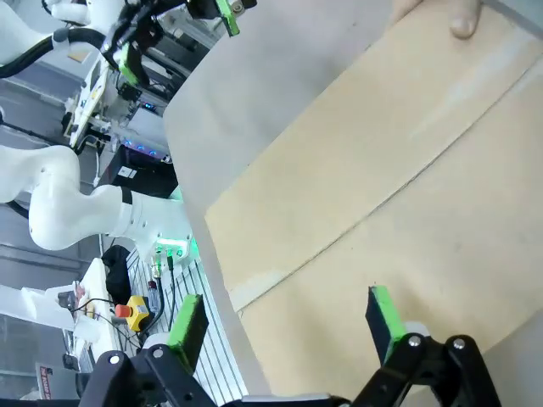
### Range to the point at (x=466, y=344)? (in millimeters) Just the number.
84

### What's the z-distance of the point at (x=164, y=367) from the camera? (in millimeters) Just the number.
84

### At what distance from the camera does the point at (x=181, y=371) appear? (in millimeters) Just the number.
82

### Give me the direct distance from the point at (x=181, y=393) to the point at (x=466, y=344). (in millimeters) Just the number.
94

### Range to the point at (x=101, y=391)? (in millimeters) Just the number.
77

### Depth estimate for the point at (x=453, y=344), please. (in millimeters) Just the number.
85

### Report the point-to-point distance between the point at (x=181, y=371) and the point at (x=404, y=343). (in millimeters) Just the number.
74

